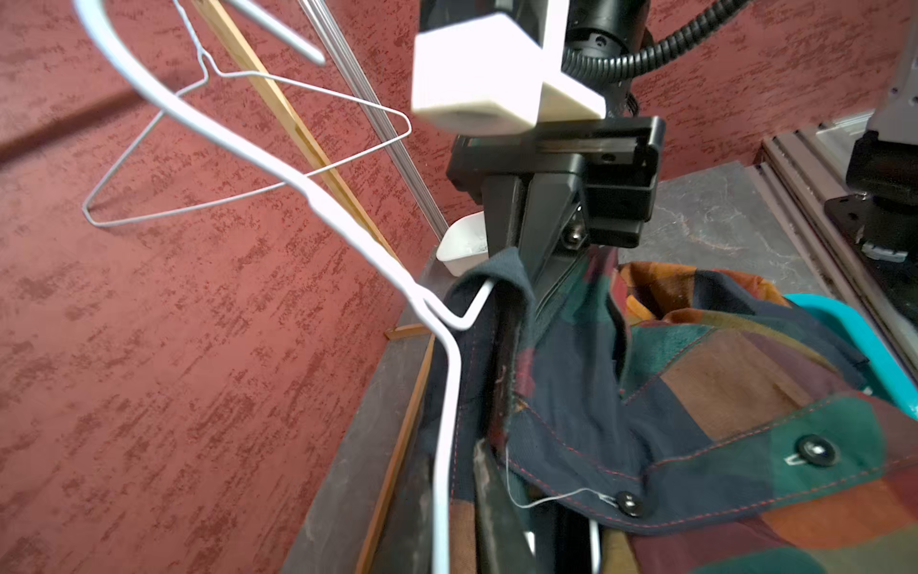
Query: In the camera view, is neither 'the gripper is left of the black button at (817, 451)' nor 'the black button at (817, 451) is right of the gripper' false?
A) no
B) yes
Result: B
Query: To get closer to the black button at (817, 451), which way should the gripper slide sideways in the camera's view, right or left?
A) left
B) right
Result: B
